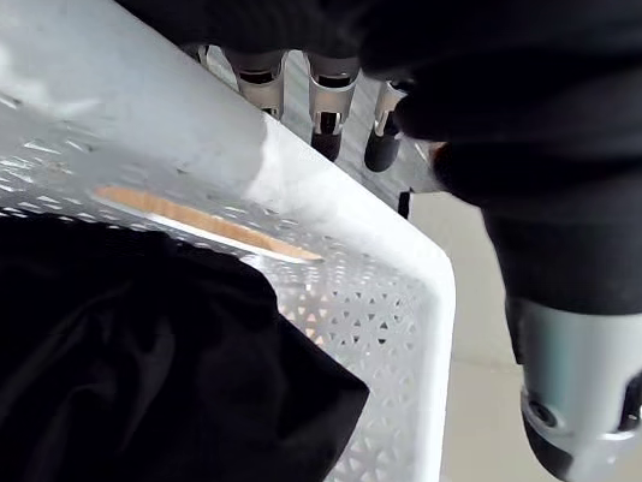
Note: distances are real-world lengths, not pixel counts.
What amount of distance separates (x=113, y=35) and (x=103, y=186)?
0.042m

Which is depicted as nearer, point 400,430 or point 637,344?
point 637,344

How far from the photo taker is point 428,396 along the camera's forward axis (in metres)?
0.190

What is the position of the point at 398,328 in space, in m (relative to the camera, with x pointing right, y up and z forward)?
(0.046, -0.052, 0.217)

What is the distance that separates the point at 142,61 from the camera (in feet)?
0.220

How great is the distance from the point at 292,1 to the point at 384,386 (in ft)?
0.629

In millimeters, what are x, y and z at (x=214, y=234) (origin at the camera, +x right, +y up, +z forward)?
(-43, 3, 145)

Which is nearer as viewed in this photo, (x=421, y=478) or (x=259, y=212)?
(x=259, y=212)

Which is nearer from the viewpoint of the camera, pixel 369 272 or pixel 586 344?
pixel 586 344

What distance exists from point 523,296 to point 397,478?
163mm

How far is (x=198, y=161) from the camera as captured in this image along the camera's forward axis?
83 mm

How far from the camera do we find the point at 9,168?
0.085 meters

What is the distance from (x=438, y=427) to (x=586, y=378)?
0.135 m

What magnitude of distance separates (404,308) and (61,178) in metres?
0.182

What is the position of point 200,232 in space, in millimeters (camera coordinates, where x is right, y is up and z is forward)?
(-48, 4, 142)

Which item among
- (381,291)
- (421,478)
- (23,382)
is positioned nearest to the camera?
(23,382)

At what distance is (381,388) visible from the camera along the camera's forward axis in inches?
8.12

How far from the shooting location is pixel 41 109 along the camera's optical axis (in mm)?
60

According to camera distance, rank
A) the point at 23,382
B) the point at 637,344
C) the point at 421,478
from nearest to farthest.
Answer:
the point at 637,344, the point at 23,382, the point at 421,478

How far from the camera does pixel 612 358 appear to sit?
0.068 m

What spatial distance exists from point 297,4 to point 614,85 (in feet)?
0.185

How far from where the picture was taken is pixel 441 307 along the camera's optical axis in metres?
0.208

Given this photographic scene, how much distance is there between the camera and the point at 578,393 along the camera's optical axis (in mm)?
73
